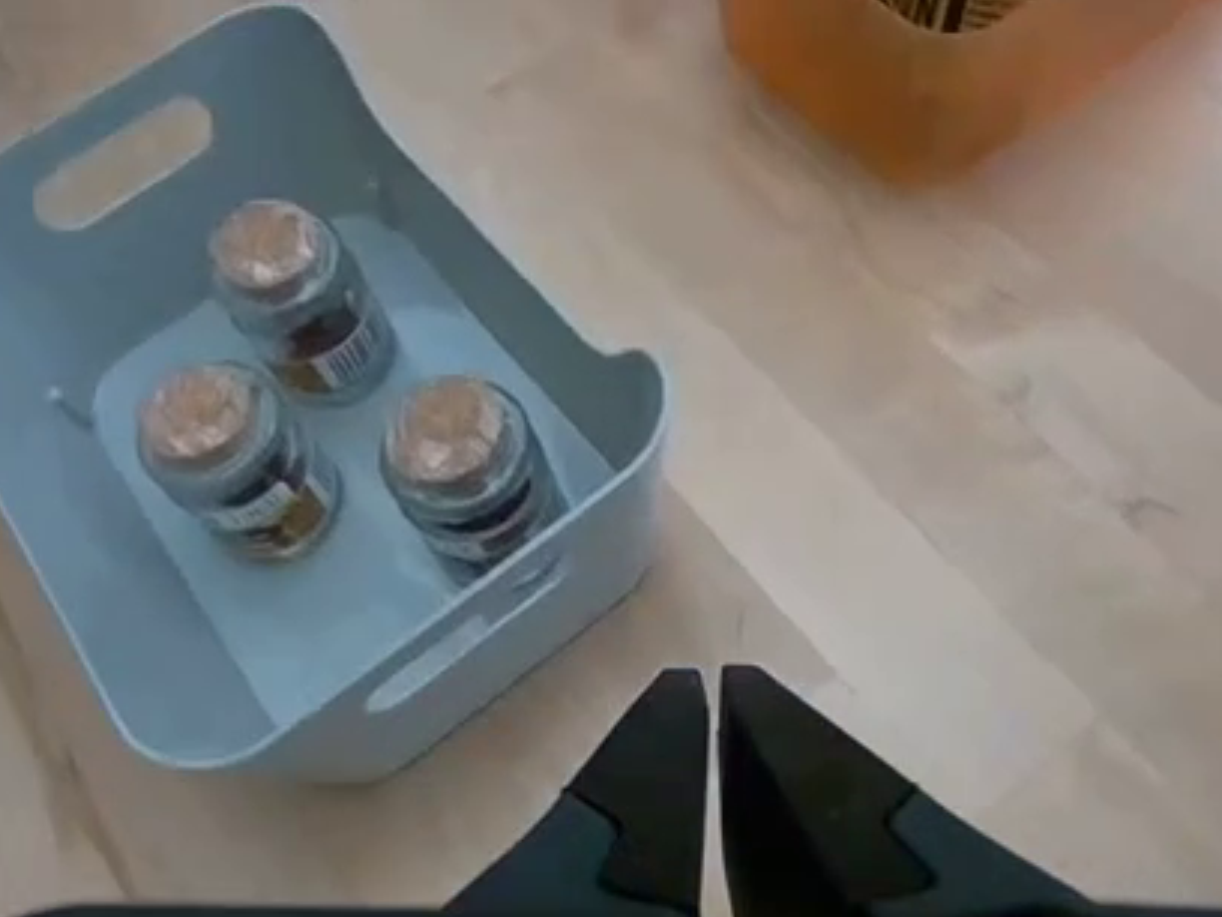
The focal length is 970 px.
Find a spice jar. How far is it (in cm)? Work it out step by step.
Pixel: (232, 459)
Edges: (163, 382), (319, 538)
Apparent size = √((319 - 163)² + (538 - 382)²) = 221 px
True size ≈ 6.1 cm
Distance = focal length · true size / apparent size = 970 · 6.1 / 221 = 26.8 cm
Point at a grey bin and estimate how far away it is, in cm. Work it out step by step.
Pixel: (304, 666)
Edges: (113, 87), (482, 705)
Apparent size = √((482 - 113)² + (705 - 87)²) = 720 px
True size ≈ 20.4 cm
Distance = focal length · true size / apparent size = 970 · 20.4 / 720 = 27.5 cm
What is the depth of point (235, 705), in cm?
25.8
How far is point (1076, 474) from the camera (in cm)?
28.0
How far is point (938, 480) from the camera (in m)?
0.28
